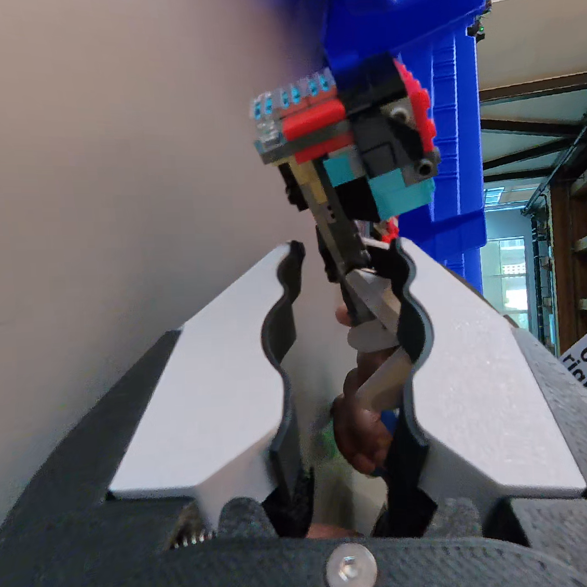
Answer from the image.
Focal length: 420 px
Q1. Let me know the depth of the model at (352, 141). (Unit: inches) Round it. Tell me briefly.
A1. From the lens, the model at (352, 141) is about 4 in away.

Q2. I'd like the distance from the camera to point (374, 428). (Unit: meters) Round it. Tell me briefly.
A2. Point (374, 428) has a depth from the camera of 0.23 m.

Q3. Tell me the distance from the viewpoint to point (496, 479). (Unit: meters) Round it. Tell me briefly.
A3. Along the camera's viewing axis, point (496, 479) is 0.06 m out.

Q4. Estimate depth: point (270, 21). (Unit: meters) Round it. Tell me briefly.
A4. The camera sees point (270, 21) at a depth of 0.20 m.

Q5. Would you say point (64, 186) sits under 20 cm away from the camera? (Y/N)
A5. Y

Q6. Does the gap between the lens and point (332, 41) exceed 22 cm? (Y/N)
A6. Y

